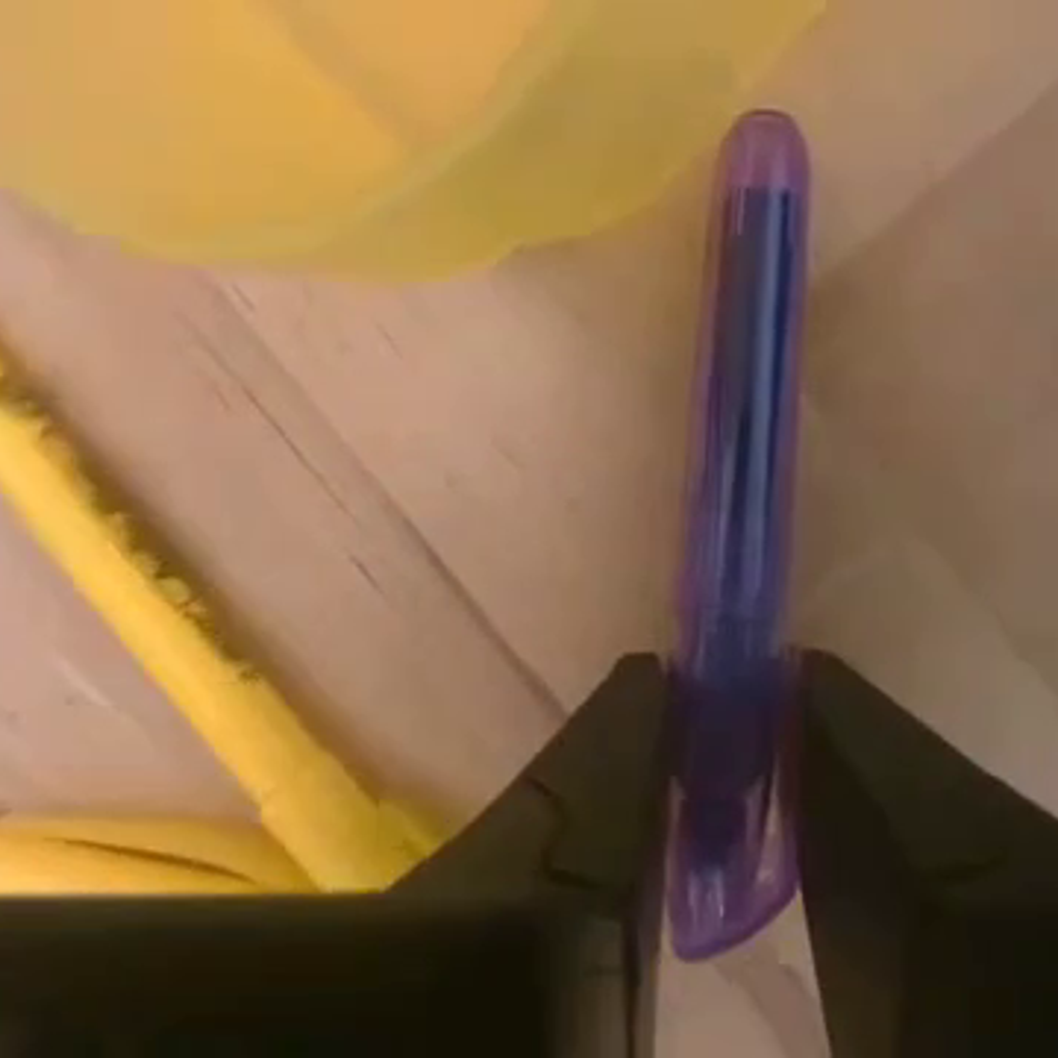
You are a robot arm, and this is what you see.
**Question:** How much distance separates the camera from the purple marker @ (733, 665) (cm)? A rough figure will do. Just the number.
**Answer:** 10

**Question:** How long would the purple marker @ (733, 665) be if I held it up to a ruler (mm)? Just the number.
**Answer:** 88

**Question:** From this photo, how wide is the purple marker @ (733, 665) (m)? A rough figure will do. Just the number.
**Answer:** 0.01

